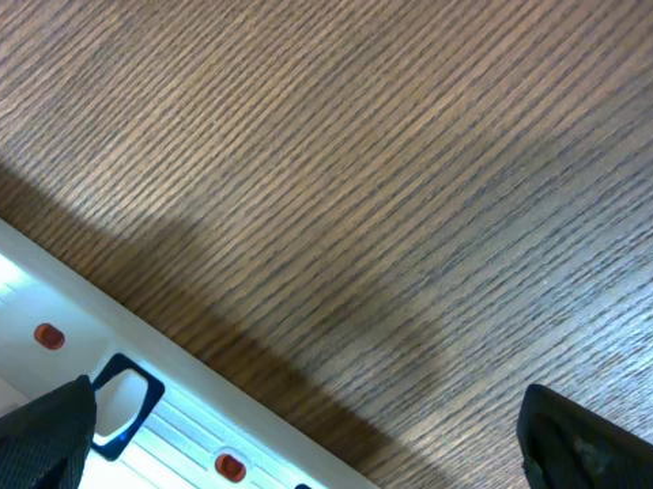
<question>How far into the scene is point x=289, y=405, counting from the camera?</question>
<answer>Roughly 12.3 cm.</answer>
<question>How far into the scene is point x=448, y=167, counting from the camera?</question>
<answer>Roughly 11.8 cm.</answer>
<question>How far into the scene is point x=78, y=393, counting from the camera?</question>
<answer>Roughly 8.6 cm.</answer>
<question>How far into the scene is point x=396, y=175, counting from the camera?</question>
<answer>Roughly 11.9 cm.</answer>
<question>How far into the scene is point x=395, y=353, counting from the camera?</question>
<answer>Roughly 12.1 cm.</answer>
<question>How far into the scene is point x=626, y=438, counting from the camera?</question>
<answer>Roughly 7.1 cm.</answer>
